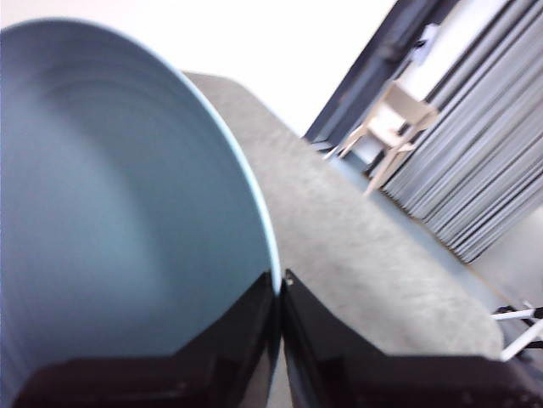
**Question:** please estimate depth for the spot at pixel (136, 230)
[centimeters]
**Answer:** ~16.9 centimeters

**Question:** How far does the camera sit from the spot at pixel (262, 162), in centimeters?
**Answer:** ~69.5 centimeters

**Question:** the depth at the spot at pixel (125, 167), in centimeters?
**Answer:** ~16.3 centimeters

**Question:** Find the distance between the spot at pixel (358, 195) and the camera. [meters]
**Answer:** ~0.839 meters

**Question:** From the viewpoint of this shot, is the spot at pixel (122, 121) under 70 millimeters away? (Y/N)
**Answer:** N

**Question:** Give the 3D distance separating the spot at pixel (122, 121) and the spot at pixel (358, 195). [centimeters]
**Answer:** ~72.4 centimeters

